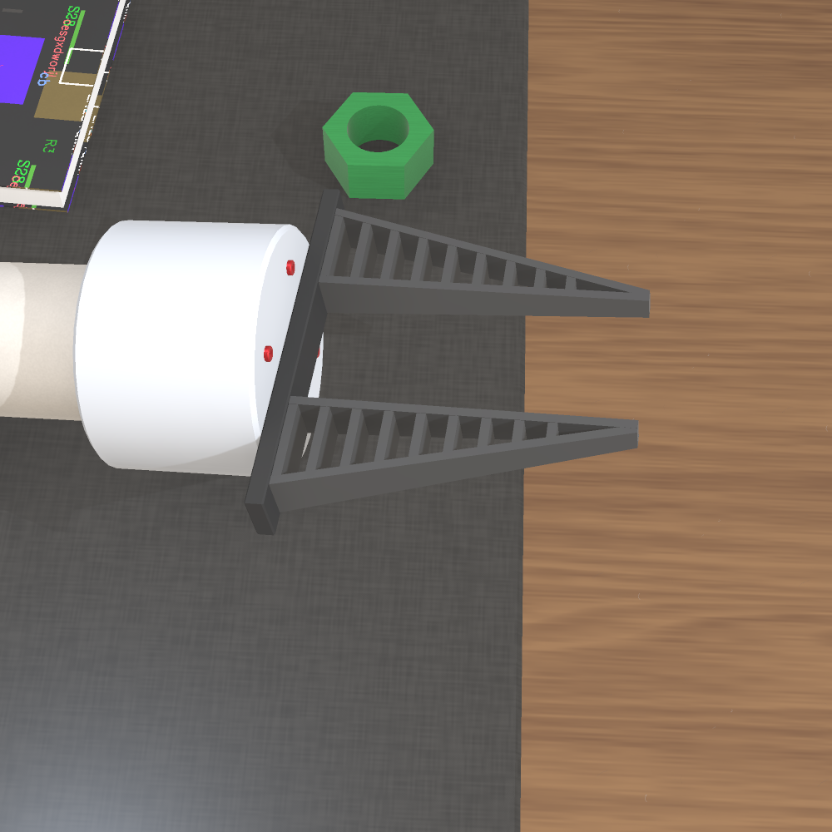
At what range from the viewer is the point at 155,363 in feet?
1.508

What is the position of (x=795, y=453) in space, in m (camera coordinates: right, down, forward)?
(0.325, 0.032, 1.317)

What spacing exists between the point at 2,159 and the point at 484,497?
0.787 feet

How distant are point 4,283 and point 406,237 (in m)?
0.130

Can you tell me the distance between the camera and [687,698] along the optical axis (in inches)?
47.28

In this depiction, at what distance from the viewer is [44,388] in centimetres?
48.8

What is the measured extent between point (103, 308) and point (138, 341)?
0.015 metres

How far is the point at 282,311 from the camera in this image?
480 mm

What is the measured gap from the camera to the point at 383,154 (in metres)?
0.606

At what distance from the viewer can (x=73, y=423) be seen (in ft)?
1.852

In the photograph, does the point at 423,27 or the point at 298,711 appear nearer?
the point at 298,711

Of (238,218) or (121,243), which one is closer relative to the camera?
(121,243)

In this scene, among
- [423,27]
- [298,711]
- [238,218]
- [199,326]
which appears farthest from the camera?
[423,27]

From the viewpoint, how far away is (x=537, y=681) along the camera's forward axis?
3.965 ft

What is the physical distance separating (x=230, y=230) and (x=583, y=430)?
12.6 centimetres

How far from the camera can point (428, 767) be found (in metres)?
0.496

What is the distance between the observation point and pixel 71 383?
484 mm

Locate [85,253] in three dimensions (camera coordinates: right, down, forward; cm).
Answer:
(-13.0, -6.4, 60.6)

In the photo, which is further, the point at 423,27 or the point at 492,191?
the point at 423,27

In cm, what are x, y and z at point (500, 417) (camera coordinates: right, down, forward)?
(2.5, 0.0, 46.0)

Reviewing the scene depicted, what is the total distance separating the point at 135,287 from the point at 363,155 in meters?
0.168

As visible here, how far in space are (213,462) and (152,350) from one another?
1.65 inches

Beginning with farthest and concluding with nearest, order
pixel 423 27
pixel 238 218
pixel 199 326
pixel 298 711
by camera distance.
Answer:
pixel 423 27 > pixel 238 218 > pixel 298 711 > pixel 199 326
